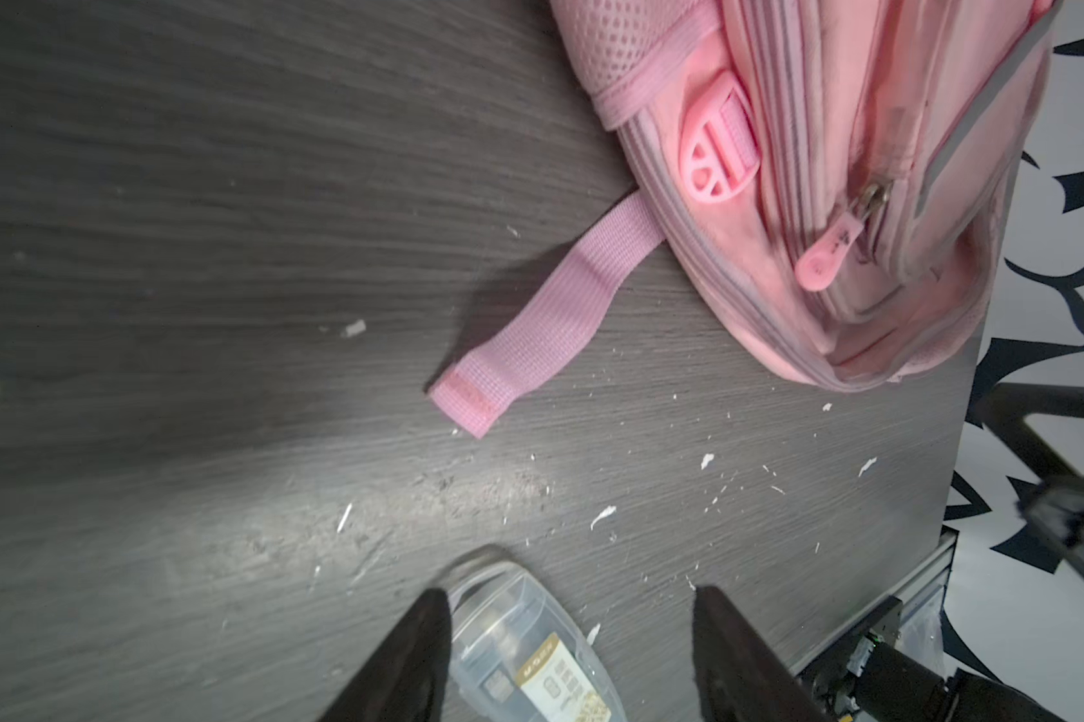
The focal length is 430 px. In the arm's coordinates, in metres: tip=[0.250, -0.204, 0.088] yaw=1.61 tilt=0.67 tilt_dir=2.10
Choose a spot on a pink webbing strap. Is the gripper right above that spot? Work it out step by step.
Pink webbing strap: pixel (511, 365)
Going straight down, the gripper lands at: (439, 492)
Offset right in the image ≈ 0.023 m
Offset up in the image ≈ 0.042 m
Image right, in the arm's axes = (cos(yaw), sin(yaw)) = (cos(1.61), sin(1.61)) = (-0.039, 0.999)
Image up, in the arm's axes = (-sin(yaw), cos(yaw)) = (-0.999, -0.039)
Move = offset right × image right + offset up × image up = 0.023 × (-0.039, 0.999) + 0.042 × (-0.999, -0.039) = (-0.043, 0.021) m
Goal = tip + move = (0.250, -0.204) + (-0.043, 0.021) = (0.207, -0.183) m
Length of the move = √((-0.043)² + 0.021²) = 0.048 m
Lined up (within 0.02 m)? 0.048 ≥ 0.02, so no
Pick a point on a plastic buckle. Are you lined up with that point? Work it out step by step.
Plastic buckle: pixel (721, 159)
Going straight down, the gripper lands at: (439, 492)
Offset right in the image ≈ 0.096 m
Offset up in the image ≈ 0.110 m
Image right, in the arm's axes = (cos(yaw), sin(yaw)) = (cos(1.61), sin(1.61)) = (-0.039, 0.999)
Image up, in the arm's axes = (-sin(yaw), cos(yaw)) = (-0.999, -0.039)
Move = offset right × image right + offset up × image up = 0.096 × (-0.039, 0.999) + 0.110 × (-0.999, -0.039) = (-0.114, 0.092) m
Goal = tip + move = (0.250, -0.204) + (-0.114, 0.092) = (0.136, -0.112) m
Length of the move = √((-0.114)² + 0.092²) = 0.146 m
Lined up (within 0.02 m)? 0.146 ≥ 0.02, so no
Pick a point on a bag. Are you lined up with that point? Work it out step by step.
Bag: pixel (820, 127)
Going straight down, the gripper lands at: (439, 492)
Offset right in the image ≈ 0.111 m
Offset up in the image ≈ 0.117 m
Image right, in the arm's axes = (cos(yaw), sin(yaw)) = (cos(1.61), sin(1.61)) = (-0.039, 0.999)
Image up, in the arm's axes = (-sin(yaw), cos(yaw)) = (-0.999, -0.039)
Move = offset right × image right + offset up × image up = 0.111 × (-0.039, 0.999) + 0.117 × (-0.999, -0.039) = (-0.121, 0.106) m
Goal = tip + move = (0.250, -0.204) + (-0.121, 0.106) = (0.129, -0.098) m
Length of the move = √((-0.121)² + 0.106²) = 0.161 m
Lined up (within 0.02 m)? 0.161 ≥ 0.02, so no
